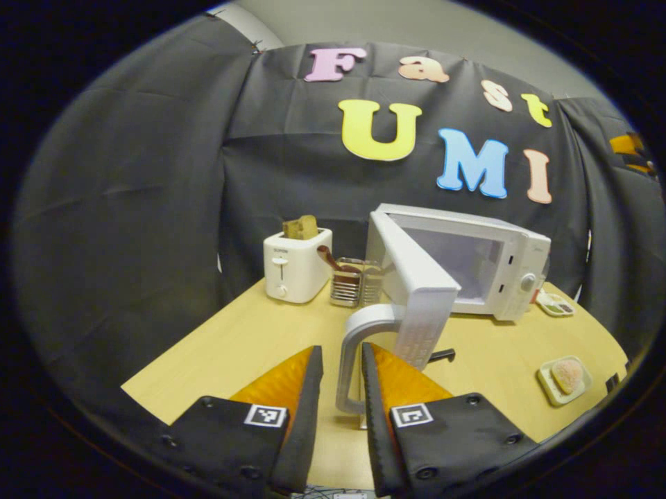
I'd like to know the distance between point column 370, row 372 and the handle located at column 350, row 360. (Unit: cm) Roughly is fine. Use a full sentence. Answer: From point column 370, row 372 to the handle located at column 350, row 360 it is 5 centimeters.
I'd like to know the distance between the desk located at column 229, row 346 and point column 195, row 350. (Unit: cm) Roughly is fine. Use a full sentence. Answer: From the desk located at column 229, row 346 to point column 195, row 350 it is 7 centimeters.
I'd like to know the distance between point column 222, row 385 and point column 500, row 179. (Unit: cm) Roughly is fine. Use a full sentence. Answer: From point column 222, row 385 to point column 500, row 179 it is 124 centimeters.
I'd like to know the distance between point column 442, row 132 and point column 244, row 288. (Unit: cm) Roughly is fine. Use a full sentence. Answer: From point column 442, row 132 to point column 244, row 288 it is 121 centimeters.
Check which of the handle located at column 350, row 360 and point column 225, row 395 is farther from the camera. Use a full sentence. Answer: Between the handle located at column 350, row 360 and point column 225, row 395, the greater distance from the camera belongs to point column 225, row 395.
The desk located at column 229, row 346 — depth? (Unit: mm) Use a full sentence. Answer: The z-distance from the camera to the desk located at column 229, row 346 is 352 millimeters.
